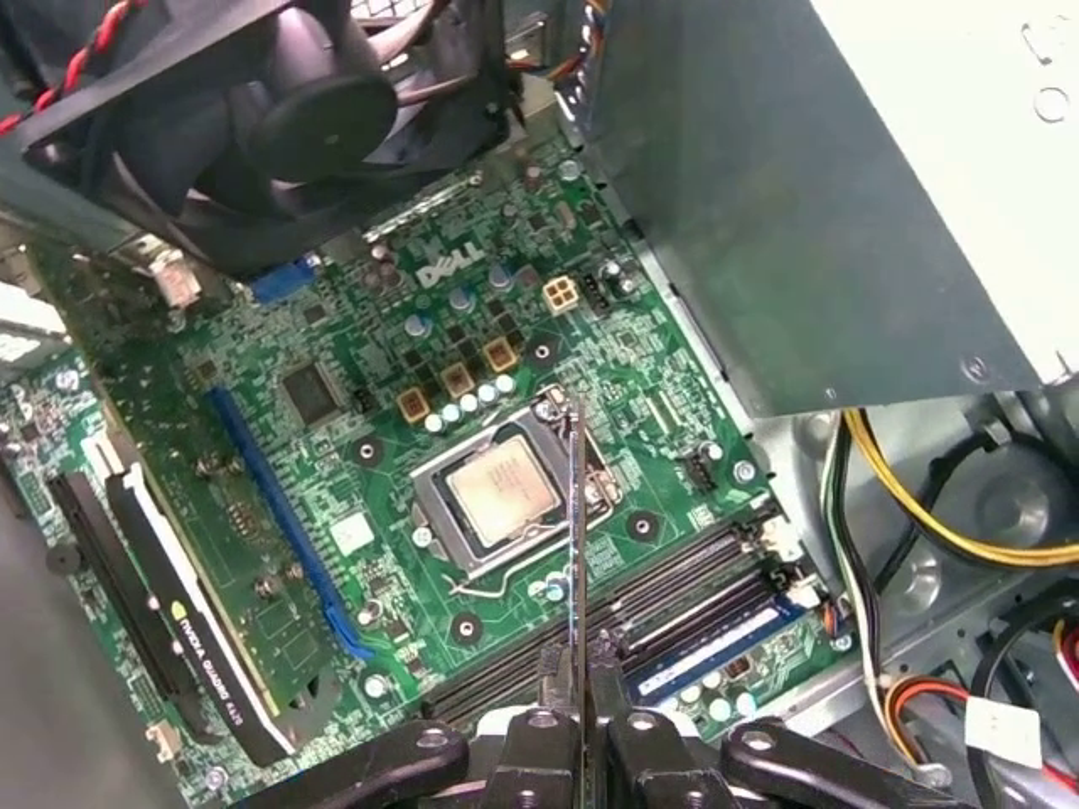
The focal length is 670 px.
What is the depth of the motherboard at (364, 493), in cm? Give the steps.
Real size ≈ 25.1 cm
Edges: (52, 565), (724, 411)
Apparent size = √((724 − 52)² + (565 − 411)²) = 689 px
Depth = focal length × real size / apparent size = 670 × 25.1 / 689 = 24.4 cm
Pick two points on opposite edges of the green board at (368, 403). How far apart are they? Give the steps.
Real size ≈ 17.9 cm
Edges: (166, 511), (636, 262)
Apparent size = √((636 − 166)² + (511 − 262)²) = 532 px
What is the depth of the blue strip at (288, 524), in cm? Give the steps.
Real size ≈ 10.9 cm
Edges: (214, 388), (361, 657)
Apparent size = √((361 − 214)² + (657 − 388)²) = 307 px
Depth = focal length × real size / apparent size = 670 × 10.9 / 307 = 23.8 cm
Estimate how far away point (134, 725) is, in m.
0.240
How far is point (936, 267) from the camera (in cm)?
12.1
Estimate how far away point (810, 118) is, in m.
0.131
